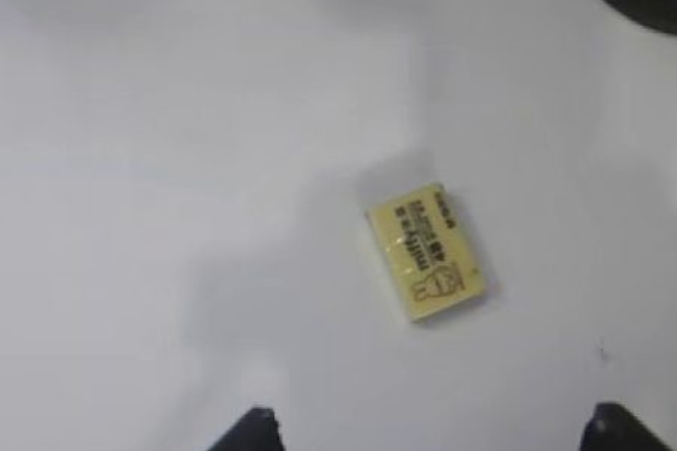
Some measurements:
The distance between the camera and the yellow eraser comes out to 0.195m.
